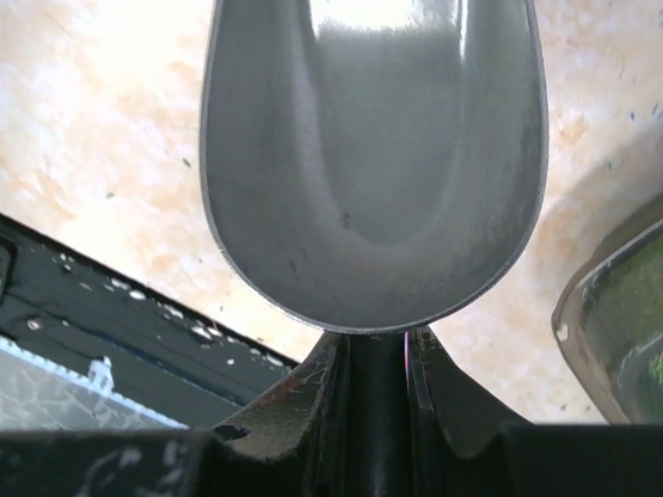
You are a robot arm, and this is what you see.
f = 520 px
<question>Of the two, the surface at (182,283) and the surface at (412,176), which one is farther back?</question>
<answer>the surface at (182,283)</answer>
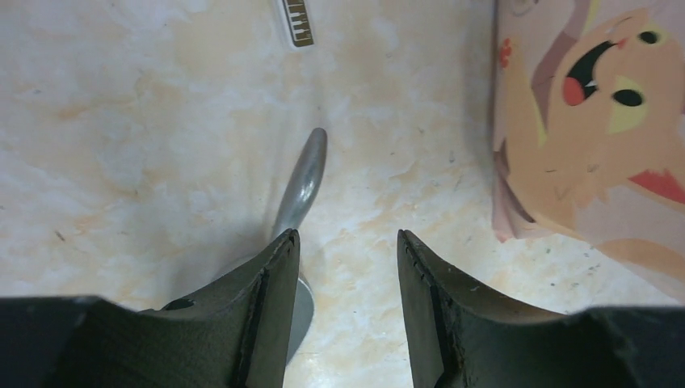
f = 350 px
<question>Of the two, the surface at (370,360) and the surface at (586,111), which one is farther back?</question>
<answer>the surface at (370,360)</answer>
